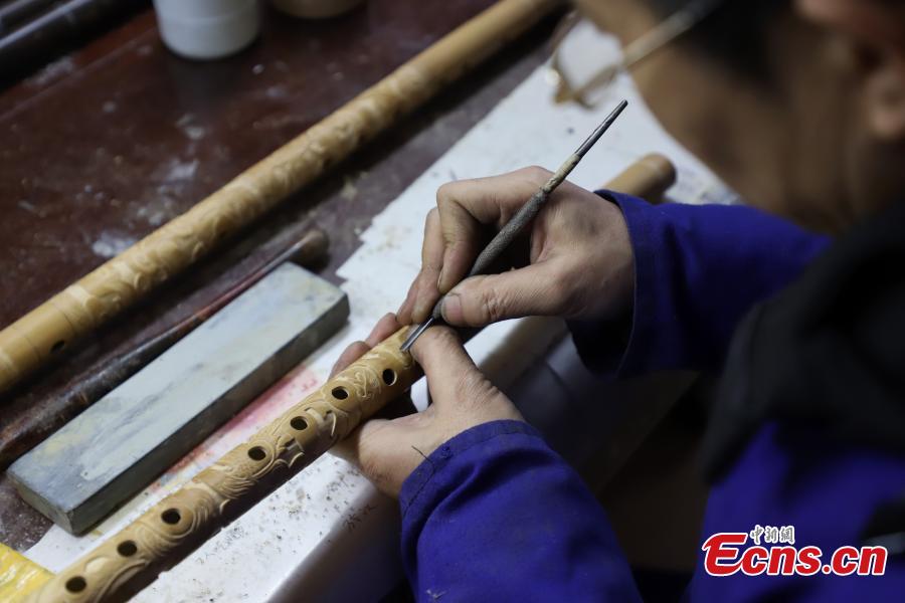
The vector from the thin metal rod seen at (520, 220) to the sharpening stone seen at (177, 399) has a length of 182 millimetres.
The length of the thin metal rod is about 148 millimetres.
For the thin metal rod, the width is 7 millimetres.
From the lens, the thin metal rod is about 603 millimetres away.
